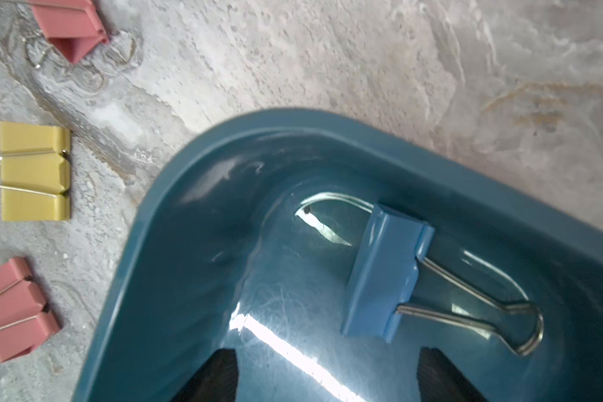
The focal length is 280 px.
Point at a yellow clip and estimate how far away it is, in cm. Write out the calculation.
Position in the image: (41, 173)
Edges: (34, 125), (35, 220)
Span in pixels = sqrt((35 - 34)^2 + (220 - 125)^2) = 95 px
Actual span: about 4.8 cm
Distance = focal length * actual span / span in pixels = 280 * 4.8 / 95 = 14.1 cm
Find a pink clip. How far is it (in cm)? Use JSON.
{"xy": [72, 29], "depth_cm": 14.2}
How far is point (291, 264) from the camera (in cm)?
13.9
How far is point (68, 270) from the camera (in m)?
0.171
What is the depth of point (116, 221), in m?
0.161
